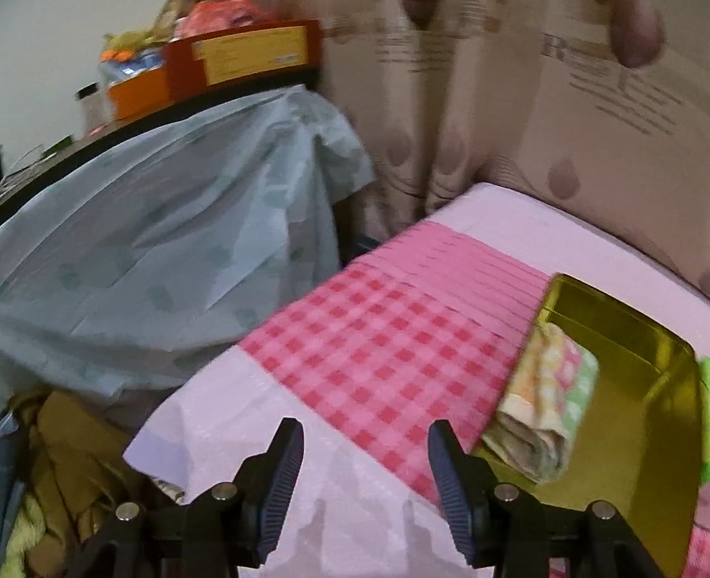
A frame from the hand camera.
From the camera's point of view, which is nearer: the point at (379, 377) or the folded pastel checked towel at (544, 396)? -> the folded pastel checked towel at (544, 396)
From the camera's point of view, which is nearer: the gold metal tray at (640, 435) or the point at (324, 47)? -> the gold metal tray at (640, 435)
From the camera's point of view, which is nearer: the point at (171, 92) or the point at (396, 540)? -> the point at (396, 540)
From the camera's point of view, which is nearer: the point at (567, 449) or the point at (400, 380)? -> the point at (567, 449)
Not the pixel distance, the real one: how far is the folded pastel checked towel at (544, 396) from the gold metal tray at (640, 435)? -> 14 centimeters
